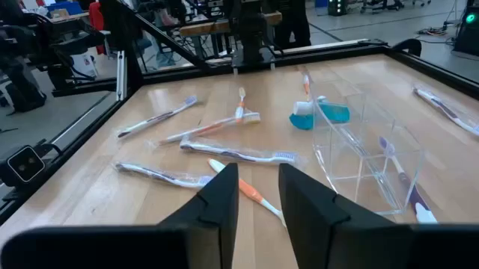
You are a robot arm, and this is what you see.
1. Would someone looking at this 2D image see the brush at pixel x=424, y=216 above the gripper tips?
No.
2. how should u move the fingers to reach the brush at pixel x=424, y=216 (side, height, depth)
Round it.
17 cm right; 10 cm down; 9 cm forward.
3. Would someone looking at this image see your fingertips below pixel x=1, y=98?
Yes.
